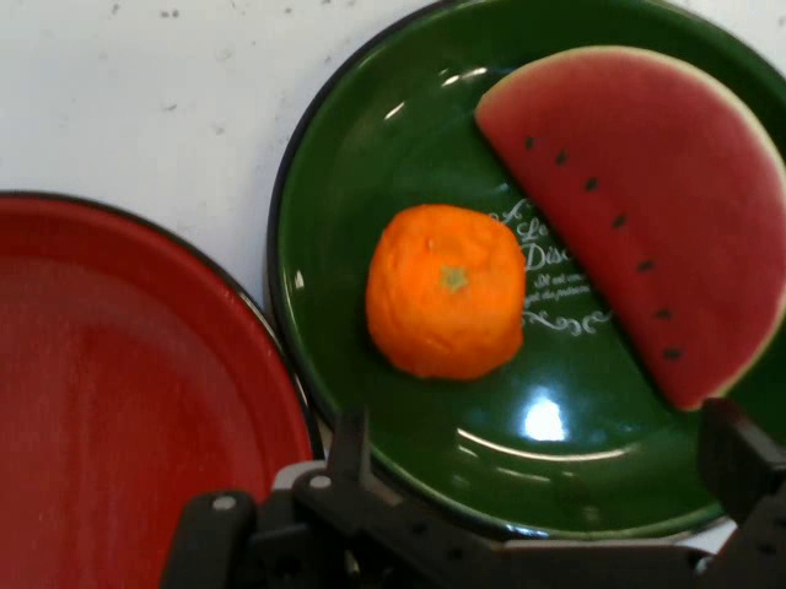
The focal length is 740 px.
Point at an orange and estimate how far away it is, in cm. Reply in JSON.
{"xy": [445, 291], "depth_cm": 25.5}
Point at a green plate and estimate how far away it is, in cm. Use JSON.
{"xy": [357, 136], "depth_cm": 31.5}
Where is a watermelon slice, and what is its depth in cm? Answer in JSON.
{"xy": [639, 209], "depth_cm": 28.5}
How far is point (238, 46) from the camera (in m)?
0.339
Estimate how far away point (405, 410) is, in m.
0.287
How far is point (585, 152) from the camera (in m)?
0.294
